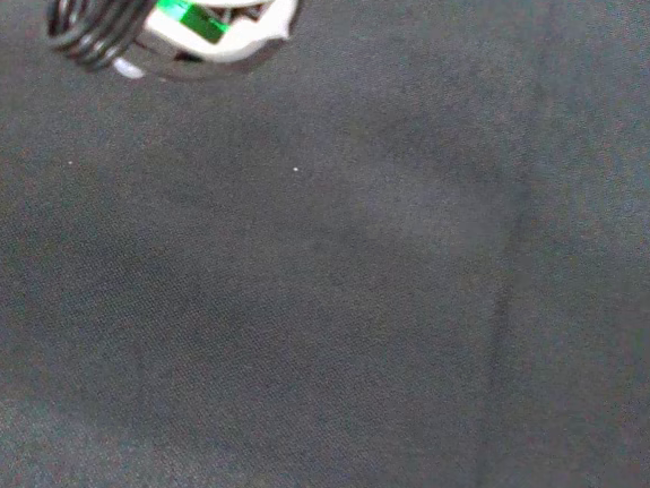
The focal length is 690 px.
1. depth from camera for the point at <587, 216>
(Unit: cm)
~20.3 cm.
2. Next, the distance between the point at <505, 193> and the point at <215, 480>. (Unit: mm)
~114 mm.
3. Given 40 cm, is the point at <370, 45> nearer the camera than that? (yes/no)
Yes.
